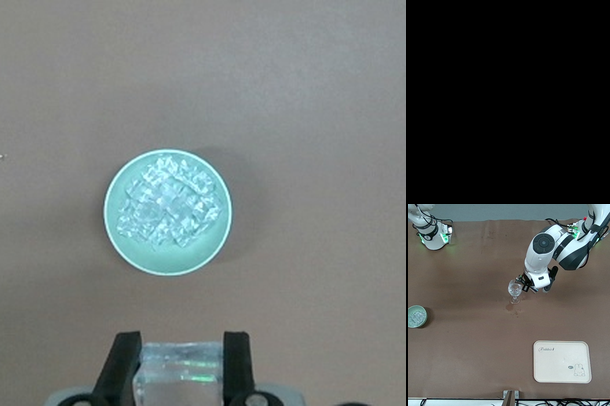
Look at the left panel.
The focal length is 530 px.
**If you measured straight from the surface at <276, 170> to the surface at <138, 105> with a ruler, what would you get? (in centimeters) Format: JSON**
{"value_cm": 17.3}

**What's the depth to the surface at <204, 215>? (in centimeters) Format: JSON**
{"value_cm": 58.8}

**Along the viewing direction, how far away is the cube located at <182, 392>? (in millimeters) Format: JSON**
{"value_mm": 144}

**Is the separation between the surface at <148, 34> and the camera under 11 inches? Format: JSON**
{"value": false}

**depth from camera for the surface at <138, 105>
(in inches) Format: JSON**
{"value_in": 23.6}

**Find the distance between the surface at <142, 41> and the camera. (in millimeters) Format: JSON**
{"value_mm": 589}

